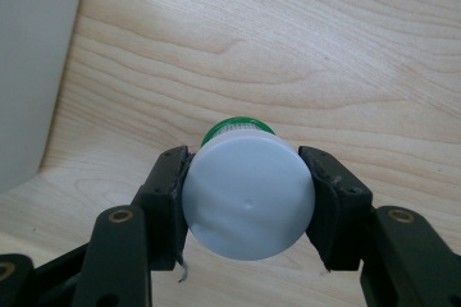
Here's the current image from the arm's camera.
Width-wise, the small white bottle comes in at 1.6 inches.
